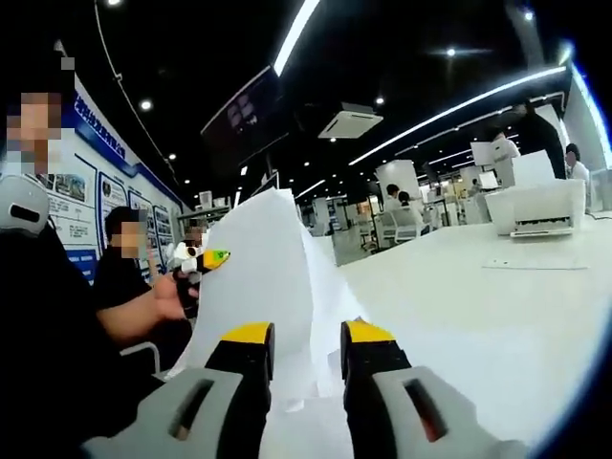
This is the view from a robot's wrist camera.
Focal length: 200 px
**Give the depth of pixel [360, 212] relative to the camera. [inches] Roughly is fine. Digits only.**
198

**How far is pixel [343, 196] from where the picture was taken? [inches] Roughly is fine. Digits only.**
206

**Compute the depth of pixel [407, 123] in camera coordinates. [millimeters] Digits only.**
3640

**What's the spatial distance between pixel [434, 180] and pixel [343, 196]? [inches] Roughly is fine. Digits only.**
102

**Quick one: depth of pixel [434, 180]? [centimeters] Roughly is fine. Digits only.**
296

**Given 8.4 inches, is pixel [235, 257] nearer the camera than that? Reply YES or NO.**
NO

